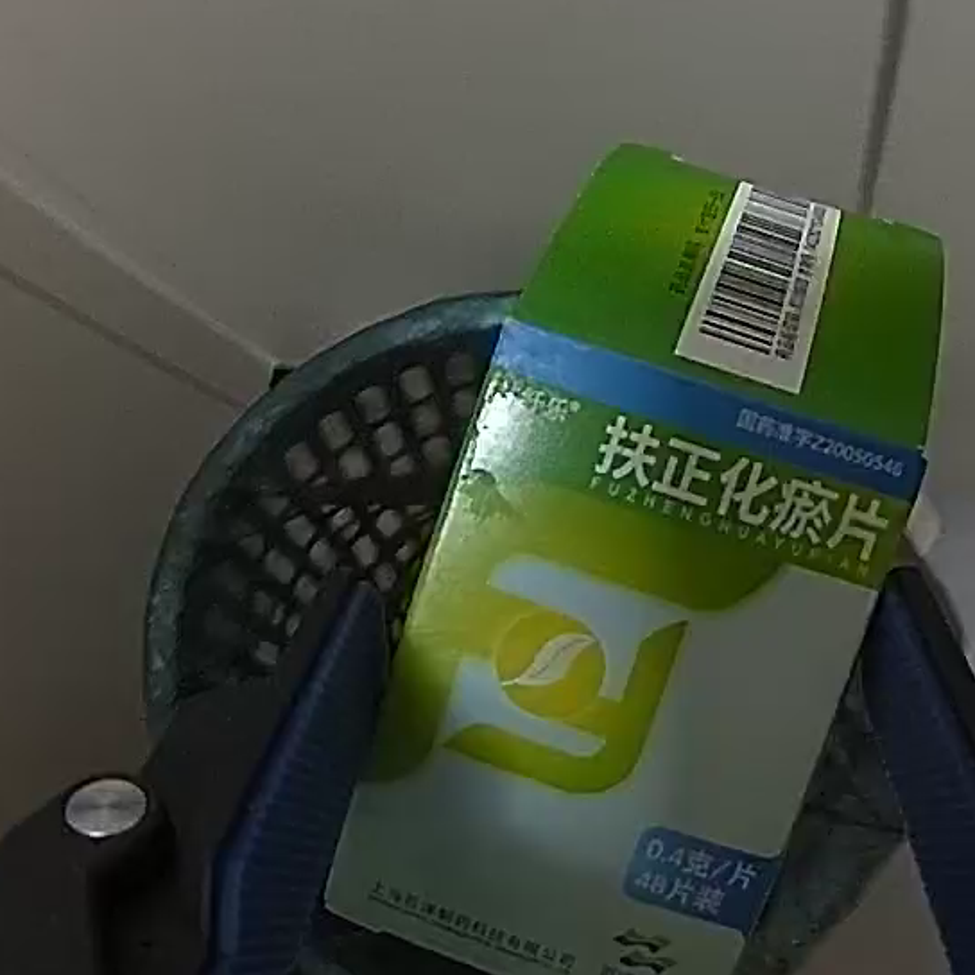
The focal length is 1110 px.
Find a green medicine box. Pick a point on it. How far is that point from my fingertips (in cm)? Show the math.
Where the fingertips would meet: pixel (640, 632), depth ≈ 12.9 cm
Green medicine box: pixel (690, 472), depth ≈ 11.4 cm
Forward = object depth - fingertip depth = 11.4 - 12.9 = -1.5 cm
Right of the fingertips ≈ 0.5 cm
Down from the fingertips ≈ -2.2 cm
Total distance = √(forward² + right² + down²) = √((-1.5)² + 0.5² + (-2.2)²) = 2.7 cm
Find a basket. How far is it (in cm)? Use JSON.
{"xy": [332, 472], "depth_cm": 44.2}
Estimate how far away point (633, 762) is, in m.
0.110
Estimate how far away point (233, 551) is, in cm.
41.3
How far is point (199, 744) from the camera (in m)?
0.083
